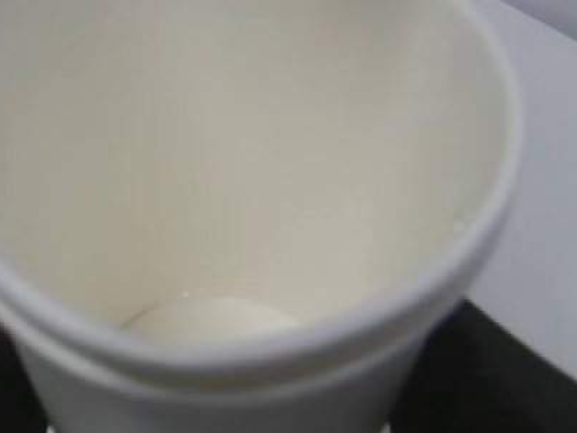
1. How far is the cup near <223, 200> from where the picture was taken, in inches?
approx. 5.5 in
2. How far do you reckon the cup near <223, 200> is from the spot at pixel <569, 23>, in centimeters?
approx. 32.0 cm
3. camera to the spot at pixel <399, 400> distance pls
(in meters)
approx. 0.114 m
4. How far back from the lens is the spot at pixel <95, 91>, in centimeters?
approx. 11.0 cm
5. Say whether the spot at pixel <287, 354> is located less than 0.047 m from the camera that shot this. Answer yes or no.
no
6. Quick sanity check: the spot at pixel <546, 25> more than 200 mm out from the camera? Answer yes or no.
yes
